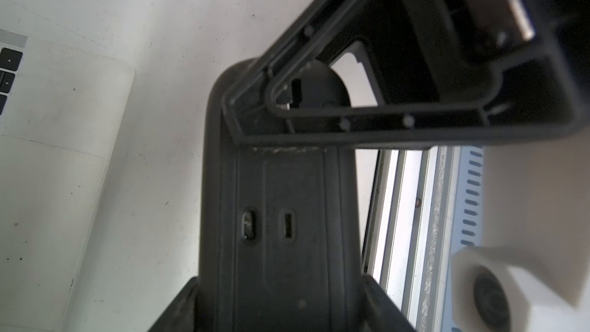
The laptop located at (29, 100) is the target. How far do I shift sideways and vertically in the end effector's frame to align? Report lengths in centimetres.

22.1 cm left, then 2.2 cm up

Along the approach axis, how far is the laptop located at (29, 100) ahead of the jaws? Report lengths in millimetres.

147 mm

